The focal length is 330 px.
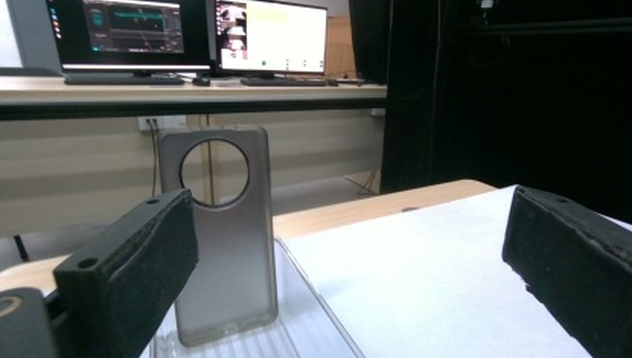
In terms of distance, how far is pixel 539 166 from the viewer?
1.310 meters

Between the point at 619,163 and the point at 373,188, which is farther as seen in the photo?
the point at 373,188

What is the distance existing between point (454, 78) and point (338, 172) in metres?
0.765

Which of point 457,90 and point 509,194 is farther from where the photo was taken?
point 457,90

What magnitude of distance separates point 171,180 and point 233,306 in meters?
0.116

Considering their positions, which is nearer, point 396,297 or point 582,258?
point 582,258

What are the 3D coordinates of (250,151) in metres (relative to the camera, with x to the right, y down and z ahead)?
(-0.050, -0.021, 0.250)

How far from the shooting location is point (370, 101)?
1.371m

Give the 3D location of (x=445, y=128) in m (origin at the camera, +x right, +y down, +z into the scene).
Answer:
(0.621, -0.242, 1.579)

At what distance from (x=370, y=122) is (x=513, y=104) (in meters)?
0.737

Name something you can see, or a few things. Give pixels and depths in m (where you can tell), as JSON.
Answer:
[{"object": "clear plastic tray", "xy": [314, 337]}, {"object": "grey phone case", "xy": [224, 232], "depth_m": 0.254}]

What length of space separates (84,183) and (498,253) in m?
1.354

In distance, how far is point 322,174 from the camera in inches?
72.05

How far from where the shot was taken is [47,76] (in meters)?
1.522

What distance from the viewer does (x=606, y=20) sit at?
104.6 centimetres

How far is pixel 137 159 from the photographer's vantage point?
1.286 m

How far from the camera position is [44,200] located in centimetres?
116.1

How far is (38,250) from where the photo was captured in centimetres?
157.5
